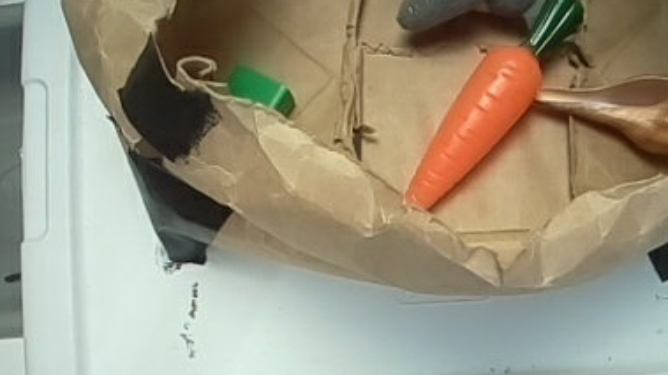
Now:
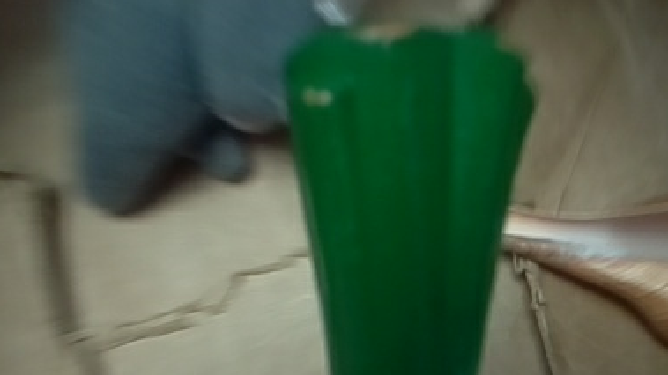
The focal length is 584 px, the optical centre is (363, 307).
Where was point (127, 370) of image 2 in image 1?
[373, 65]
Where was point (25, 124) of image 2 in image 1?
out of view
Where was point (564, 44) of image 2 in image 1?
out of view
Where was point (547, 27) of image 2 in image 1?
out of view
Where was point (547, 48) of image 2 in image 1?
out of view
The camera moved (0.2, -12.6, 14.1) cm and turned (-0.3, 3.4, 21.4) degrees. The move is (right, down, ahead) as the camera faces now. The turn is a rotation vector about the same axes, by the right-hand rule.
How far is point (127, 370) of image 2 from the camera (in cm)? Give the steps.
Same point in image 1: (373, 65)
Lens distortion: small
With the camera's turn undone = (373, 65) rotated by (0.3, -3.4, -21.4) degrees = (249, 80)
Shift in y = 80 - 370 = -290 px
Pixels from centre = 80 - 307 = -227 px
Depth = (focal length * move down - pixels from centre * move ahead) / shift = (584 * (-12.6) - (-227) * 14.1) / (-290) = (-7358.4 - (-3200.7)) / (-290) = -4157.7 / (-290) = 14.3 cm
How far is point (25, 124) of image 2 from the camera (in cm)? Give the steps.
Same point in image 1: out of view, so can't triangulate
Depth: about 14.1 cm
